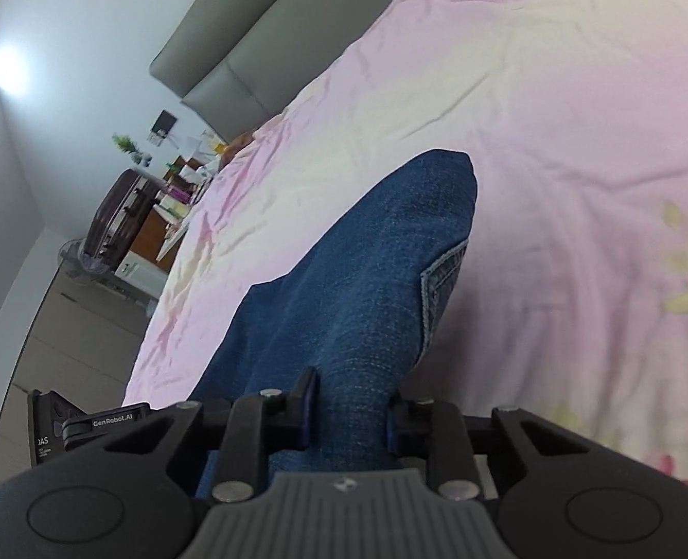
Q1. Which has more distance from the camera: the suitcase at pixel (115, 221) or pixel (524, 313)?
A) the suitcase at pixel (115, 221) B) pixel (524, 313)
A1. A

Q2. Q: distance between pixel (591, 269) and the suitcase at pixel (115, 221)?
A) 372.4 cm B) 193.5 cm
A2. B

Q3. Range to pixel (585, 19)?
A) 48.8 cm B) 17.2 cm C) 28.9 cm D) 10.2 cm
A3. C

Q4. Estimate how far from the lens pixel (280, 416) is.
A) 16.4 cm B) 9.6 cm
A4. B

